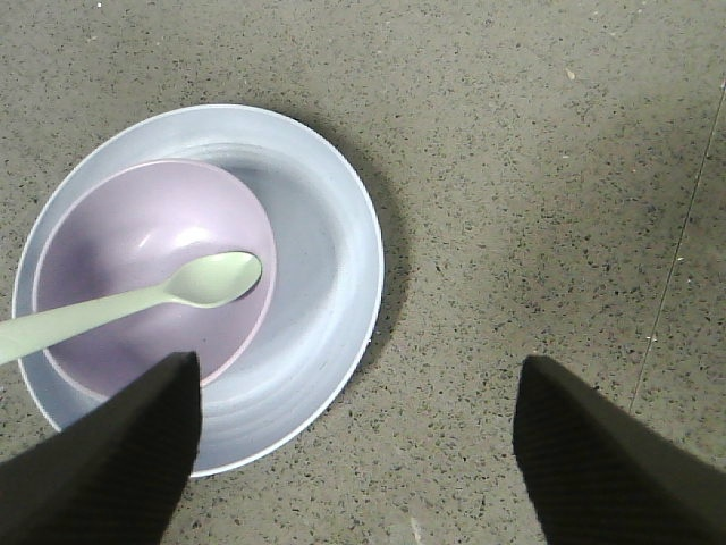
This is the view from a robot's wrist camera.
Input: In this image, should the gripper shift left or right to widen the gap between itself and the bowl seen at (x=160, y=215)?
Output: right
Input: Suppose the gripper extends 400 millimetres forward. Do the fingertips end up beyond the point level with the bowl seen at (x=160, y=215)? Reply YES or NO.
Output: YES
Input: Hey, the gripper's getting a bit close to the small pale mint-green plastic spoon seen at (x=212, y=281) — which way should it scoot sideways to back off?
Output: right
